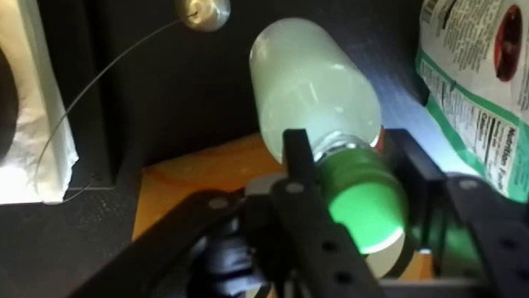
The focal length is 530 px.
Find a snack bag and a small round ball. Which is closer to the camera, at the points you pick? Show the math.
Snack bag: pixel (504, 58), depth: about 30.5 cm
Small round ball: pixel (202, 3), depth: about 37.8 cm
Comparison: 30.5 < 37.8
Closer: snack bag
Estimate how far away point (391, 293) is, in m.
0.09
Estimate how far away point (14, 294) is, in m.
0.50
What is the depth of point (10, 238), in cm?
47.3
